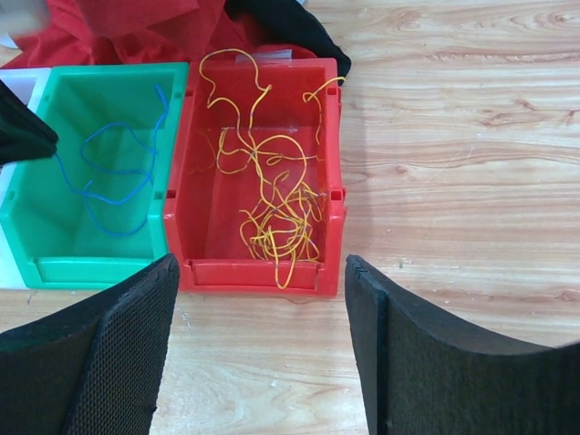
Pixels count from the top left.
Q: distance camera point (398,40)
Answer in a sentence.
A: The camera sees point (398,40) at a depth of 0.418 m.
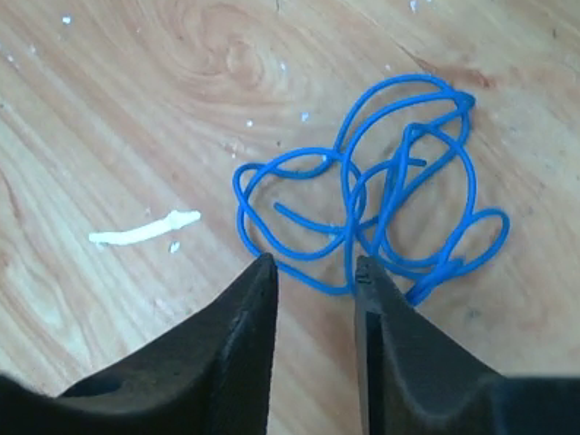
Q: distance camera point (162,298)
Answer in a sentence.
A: The camera sees point (162,298) at a depth of 0.184 m.
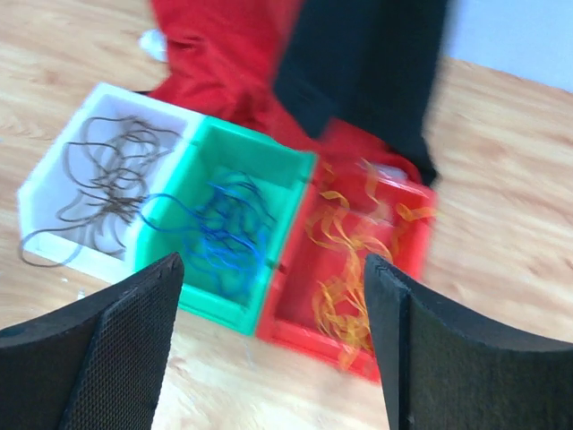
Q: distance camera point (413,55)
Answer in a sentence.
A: The camera sees point (413,55) at a depth of 0.196 m.
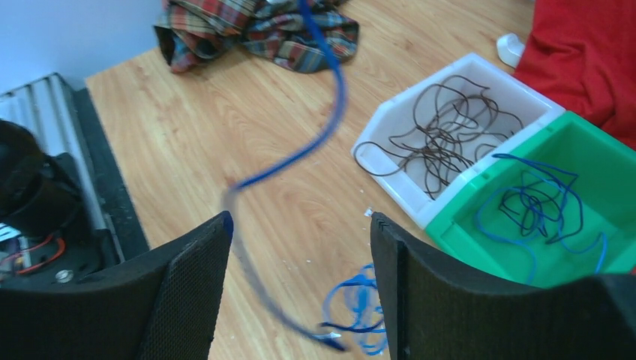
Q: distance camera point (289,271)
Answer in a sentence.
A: The camera sees point (289,271) at a depth of 0.337 m.
